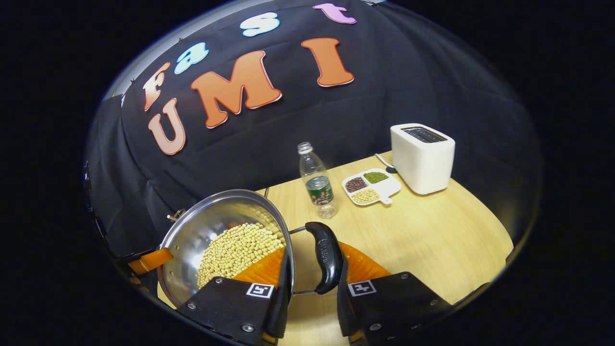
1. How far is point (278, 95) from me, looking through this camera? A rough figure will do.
Relative to the camera, point (278, 95) sits at a depth of 55 centimetres.
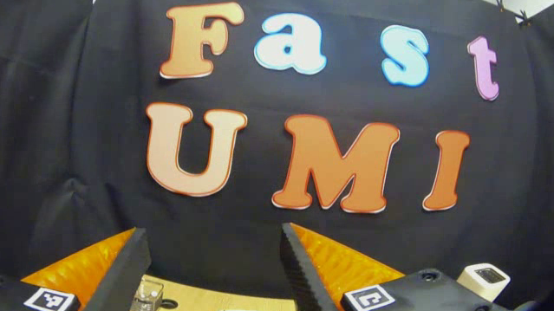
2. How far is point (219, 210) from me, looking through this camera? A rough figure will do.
Relative to the camera, point (219, 210) sits at a depth of 86 centimetres.
